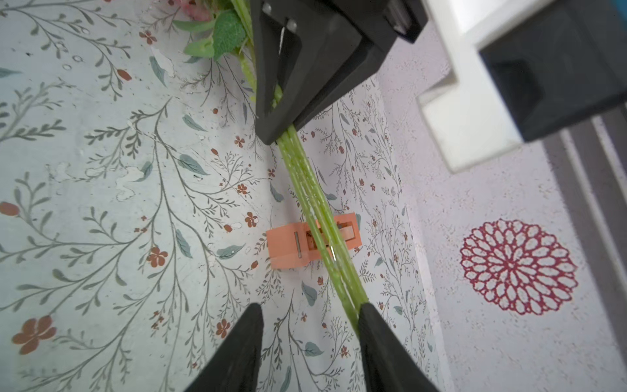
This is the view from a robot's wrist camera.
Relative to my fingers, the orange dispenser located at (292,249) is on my left.
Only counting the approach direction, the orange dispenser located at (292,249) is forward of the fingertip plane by 12.1 cm.
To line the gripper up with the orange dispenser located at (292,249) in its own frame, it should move 2.2 cm left and 6.8 cm down.
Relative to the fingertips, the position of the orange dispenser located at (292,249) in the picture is higher.
